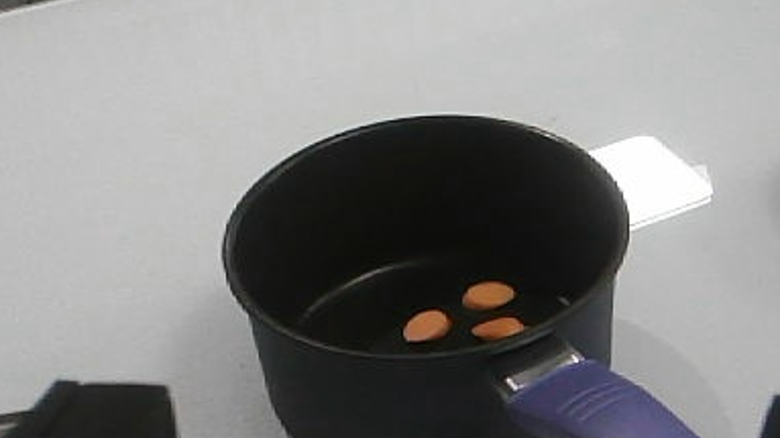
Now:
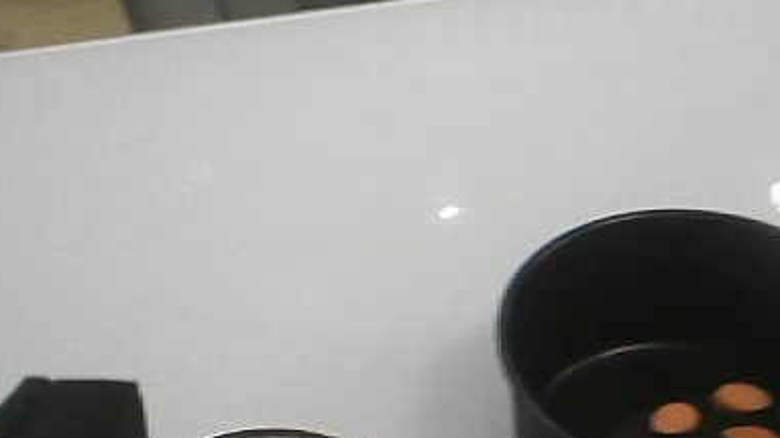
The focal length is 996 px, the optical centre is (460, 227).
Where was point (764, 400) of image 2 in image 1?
[508, 293]
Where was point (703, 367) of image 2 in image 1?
[450, 275]
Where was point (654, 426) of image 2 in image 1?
[407, 337]
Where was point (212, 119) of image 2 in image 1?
out of view
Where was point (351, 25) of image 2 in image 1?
[73, 13]
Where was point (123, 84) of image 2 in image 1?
out of view
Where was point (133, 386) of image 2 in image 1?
on the gripper
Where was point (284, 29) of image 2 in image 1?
out of view
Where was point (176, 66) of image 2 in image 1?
out of view
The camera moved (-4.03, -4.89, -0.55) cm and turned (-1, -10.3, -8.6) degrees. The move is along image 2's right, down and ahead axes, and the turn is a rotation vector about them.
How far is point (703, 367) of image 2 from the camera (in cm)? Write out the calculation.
Same point in image 1: (450, 275)
Lens distortion: small
Without the rotation = (450, 275) rotated by (1, 10.3, 8.6) degrees = (624, 270)
Disparity in y = 270 - 367 = -97 px
Pixels from centre = 270 - 227 = 43 px
Depth = (focal length · move down - pixels from centre · move ahead) / disparity = (996 · (-4.89) - 43 · (-0.55)) / (-97) = (-4870.44 - (-23.65)) / (-97) = -4846.79 / (-97) = 50.0 cm
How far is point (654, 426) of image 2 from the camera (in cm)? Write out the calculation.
Same point in image 1: (407, 337)
Lens distortion: small
Without the rotation = (407, 337) rotated by (1, 10.3, 8.6) degrees = (571, 324)
Disparity in y = 324 - 426 = -102 px
Pixels from centre = 324 - 227 = 97 px
Depth = (focal length · move down - pixels from centre · move ahead) / disparity = (996 · (-4.89) - 97 · (-0.55)) / (-102) = (-4870.44 - (-53.35)) / (-102) = -4817.09 / (-102) = 47.2 cm
